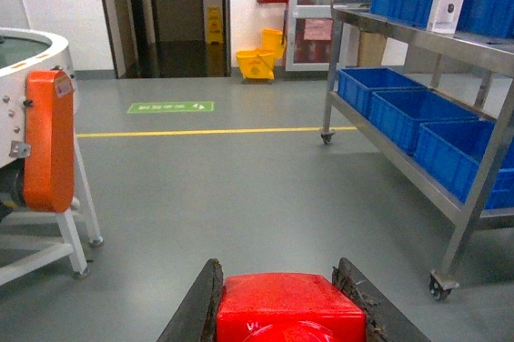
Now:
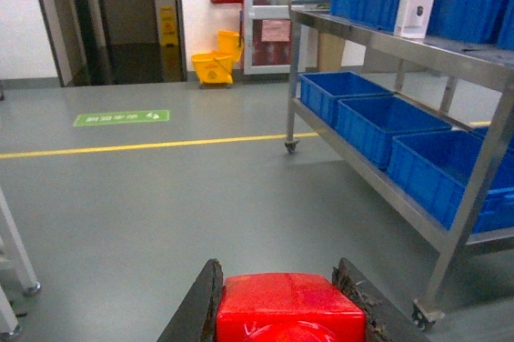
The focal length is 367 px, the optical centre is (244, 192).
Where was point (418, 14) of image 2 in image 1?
[449, 11]
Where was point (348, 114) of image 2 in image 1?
[381, 104]
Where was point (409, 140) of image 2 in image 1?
[436, 128]
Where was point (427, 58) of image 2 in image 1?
[453, 50]
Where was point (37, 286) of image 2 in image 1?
[100, 240]
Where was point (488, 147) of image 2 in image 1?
[500, 128]
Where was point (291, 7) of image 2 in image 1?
[333, 6]
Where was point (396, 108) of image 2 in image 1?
[427, 101]
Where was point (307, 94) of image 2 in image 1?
[344, 87]
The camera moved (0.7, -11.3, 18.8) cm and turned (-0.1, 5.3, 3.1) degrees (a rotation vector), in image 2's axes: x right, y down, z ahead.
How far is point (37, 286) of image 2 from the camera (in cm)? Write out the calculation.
In image 1: (100, 240)
Lens distortion: small
Corrected for the turn = (100, 240) rotated by (0.1, -5.3, -3.1) degrees = (62, 250)
Disparity in y = 250 - 286 = -36 px
Pixels from centre = 250 - 192 = 58 px
Depth = (focal length * move down - pixels from centre * move ahead) / disparity = (367 * (-11.3) - 58 * 18.8) / (-36) = (-4147.1 - 1090.4) / (-36) = -5237.5 / (-36) = 145.5 cm
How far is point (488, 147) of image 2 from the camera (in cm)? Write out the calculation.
In image 1: (500, 128)
Lens distortion: small
Corrected for the turn = (500, 128) rotated by (0.1, -5.3, -3.1) degrees = (449, 119)
Disparity in x = 449 - 488 = -39 px
Pixels from centre = 449 - 244 = 205 px
Depth = (focal length * move right - pixels from centre * move ahead) / disparity = (367 * 0.7 - 205 * 18.8) / (-39) = (256.9 - 3854) / (-39) = -3597.1 / (-39) = 92.2 cm
